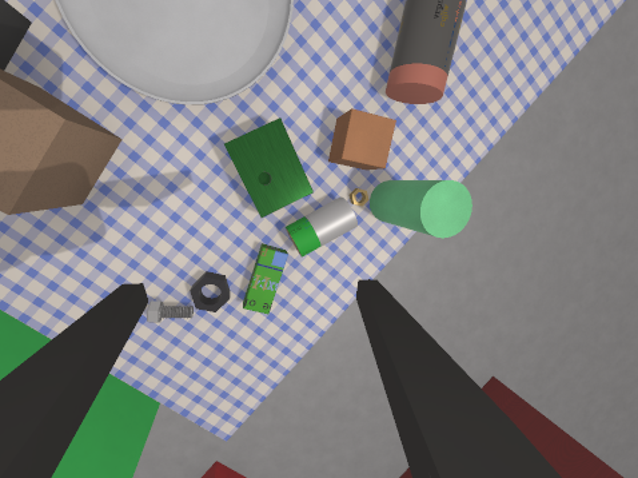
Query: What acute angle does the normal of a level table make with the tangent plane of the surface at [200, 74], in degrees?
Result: 90
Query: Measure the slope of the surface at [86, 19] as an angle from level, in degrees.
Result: 23
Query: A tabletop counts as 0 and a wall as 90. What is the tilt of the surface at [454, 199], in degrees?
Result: 0
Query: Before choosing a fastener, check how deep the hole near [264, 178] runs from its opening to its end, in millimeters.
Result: 8
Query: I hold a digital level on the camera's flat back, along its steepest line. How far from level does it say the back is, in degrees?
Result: 19
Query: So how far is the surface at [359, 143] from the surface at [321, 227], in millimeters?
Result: 79
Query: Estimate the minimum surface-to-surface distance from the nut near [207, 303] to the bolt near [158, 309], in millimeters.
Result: 4
